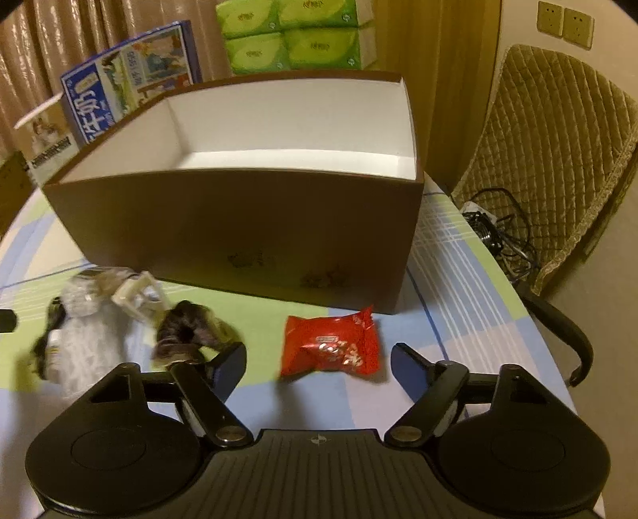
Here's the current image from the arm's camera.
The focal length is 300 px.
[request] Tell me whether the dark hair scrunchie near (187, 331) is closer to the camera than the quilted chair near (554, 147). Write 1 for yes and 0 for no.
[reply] 1
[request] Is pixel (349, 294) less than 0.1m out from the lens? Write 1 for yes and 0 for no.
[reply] 0
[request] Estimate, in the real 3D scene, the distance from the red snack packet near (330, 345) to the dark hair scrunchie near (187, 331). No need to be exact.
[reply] About 0.10m
